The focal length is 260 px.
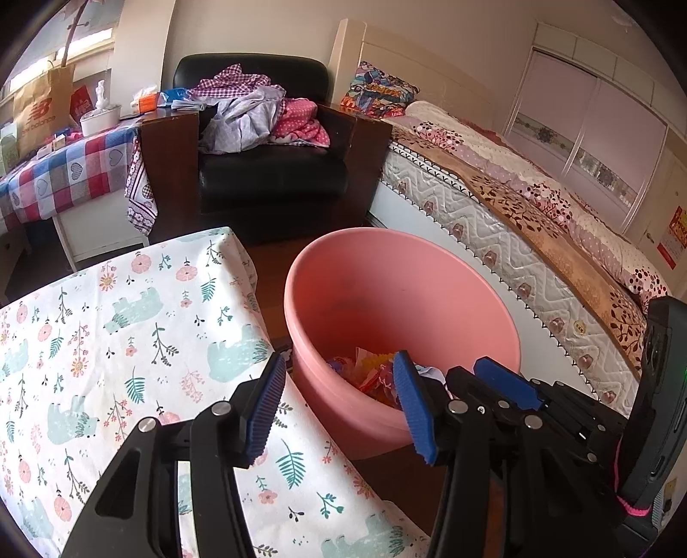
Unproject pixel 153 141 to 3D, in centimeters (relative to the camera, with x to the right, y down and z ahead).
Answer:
(-53.9, -43.3, 52.3)

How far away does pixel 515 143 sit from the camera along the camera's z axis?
2.19 m

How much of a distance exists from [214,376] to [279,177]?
806mm

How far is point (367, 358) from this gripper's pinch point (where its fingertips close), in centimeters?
22.4

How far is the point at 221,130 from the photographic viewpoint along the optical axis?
0.71m

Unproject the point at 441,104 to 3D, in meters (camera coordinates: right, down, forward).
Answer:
(0.745, -1.403, 1.514)

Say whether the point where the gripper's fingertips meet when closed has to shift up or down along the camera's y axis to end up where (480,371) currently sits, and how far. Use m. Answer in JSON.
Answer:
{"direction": "down", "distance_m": 0.023}

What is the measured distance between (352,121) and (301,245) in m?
0.54

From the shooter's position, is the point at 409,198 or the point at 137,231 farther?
the point at 409,198

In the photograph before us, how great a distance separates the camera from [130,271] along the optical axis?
20.7 cm

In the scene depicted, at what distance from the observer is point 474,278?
0.28 metres

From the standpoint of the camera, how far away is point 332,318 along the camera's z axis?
0.33 m

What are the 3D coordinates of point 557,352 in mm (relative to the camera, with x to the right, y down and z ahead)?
(663, 187, 596)

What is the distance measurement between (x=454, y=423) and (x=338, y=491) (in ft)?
0.36

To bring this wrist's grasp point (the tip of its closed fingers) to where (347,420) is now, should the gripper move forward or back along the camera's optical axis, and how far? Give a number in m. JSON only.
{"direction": "forward", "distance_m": 0.054}

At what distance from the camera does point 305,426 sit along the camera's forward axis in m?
0.16

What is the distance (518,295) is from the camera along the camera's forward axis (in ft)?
2.27

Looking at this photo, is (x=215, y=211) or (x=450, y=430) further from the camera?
(x=215, y=211)

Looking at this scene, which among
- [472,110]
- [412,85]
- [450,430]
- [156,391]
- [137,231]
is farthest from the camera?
[472,110]

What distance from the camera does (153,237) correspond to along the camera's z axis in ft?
2.35

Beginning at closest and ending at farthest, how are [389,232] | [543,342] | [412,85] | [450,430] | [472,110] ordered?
[450,430]
[389,232]
[543,342]
[412,85]
[472,110]

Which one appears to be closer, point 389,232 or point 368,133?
point 389,232

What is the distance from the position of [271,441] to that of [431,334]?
25.0 cm

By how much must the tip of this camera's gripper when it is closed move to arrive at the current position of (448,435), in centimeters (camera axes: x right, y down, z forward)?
(3.3, 1.0, -6.2)

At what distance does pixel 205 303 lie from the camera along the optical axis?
21.5 centimetres

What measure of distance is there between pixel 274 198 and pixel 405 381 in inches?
34.95

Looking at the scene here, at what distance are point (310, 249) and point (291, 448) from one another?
16.4 centimetres
